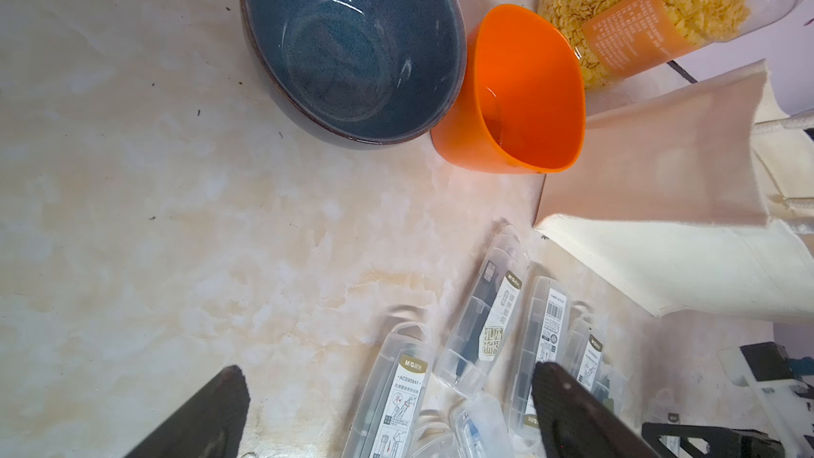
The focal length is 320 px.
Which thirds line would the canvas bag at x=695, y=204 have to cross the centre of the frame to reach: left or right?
Left
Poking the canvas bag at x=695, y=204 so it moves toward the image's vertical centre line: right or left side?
Right
